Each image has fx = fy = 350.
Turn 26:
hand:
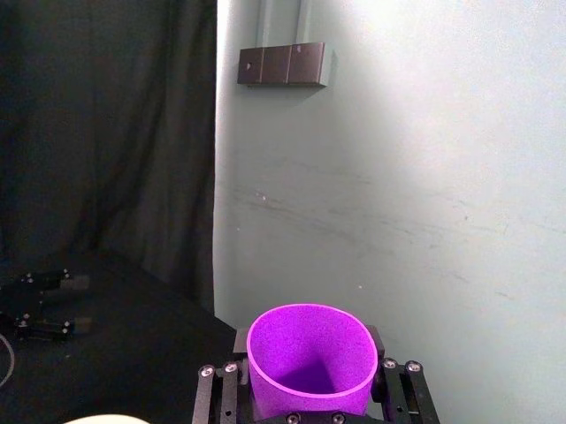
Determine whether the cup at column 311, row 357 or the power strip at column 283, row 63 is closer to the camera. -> the cup
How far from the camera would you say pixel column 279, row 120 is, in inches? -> 34.9 inches
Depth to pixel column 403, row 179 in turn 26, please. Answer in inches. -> 27.4 inches
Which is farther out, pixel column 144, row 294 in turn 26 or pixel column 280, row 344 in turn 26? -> pixel column 144, row 294 in turn 26
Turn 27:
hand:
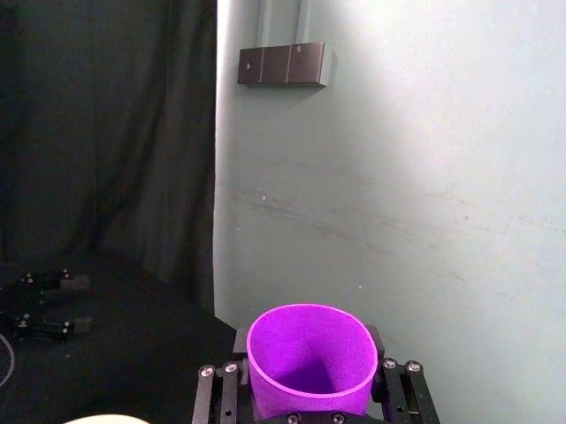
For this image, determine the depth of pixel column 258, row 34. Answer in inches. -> 35.3 inches
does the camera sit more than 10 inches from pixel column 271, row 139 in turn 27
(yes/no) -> yes
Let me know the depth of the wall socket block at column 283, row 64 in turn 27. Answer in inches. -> 32.4 inches
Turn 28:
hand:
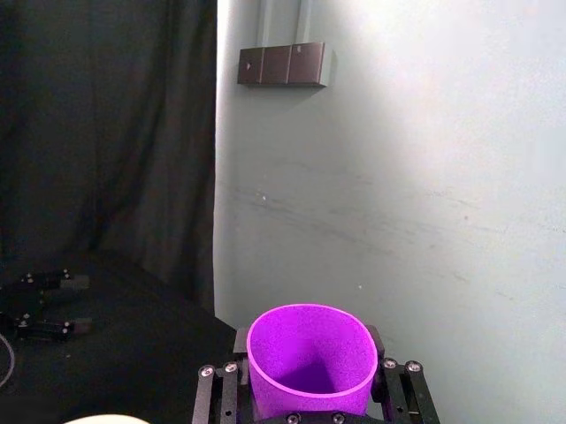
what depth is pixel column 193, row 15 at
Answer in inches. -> 35.2 inches
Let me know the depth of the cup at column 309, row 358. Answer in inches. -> 6.2 inches
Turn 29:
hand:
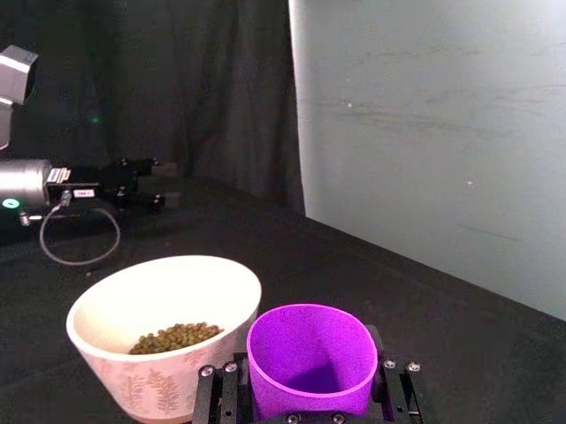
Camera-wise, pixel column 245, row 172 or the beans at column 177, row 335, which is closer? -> the beans at column 177, row 335
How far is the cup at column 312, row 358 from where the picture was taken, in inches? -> 6.4 inches
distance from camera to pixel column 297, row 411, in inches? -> 4.5 inches
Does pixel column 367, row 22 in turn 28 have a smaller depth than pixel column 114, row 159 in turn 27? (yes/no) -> yes
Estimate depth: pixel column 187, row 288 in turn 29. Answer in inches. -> 12.4 inches
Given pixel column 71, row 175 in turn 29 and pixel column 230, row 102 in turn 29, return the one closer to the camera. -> pixel column 71, row 175 in turn 29
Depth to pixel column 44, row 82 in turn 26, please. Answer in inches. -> 29.4 inches
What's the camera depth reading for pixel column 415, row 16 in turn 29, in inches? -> 26.8 inches
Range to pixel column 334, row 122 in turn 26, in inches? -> 30.9 inches
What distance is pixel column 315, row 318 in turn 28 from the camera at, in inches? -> 6.2 inches
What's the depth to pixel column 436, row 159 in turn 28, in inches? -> 25.8 inches
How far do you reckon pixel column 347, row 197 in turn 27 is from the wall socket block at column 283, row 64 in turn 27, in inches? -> 13.8 inches
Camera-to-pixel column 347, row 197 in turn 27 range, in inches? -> 30.7 inches
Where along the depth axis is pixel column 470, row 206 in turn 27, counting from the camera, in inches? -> 24.6 inches
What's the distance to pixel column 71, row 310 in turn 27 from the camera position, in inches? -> 24.2 inches
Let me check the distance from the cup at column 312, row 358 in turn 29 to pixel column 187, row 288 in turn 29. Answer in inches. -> 7.2 inches
